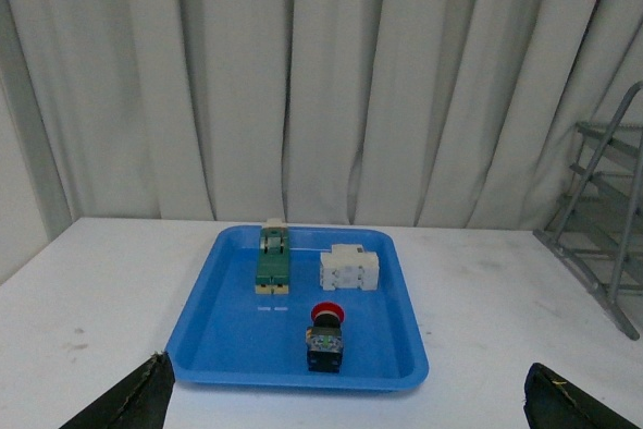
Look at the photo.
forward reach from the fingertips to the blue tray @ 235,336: 319 millimeters.
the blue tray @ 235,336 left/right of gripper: Left.
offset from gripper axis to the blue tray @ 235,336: 85 millimeters left, then 252 millimeters down.
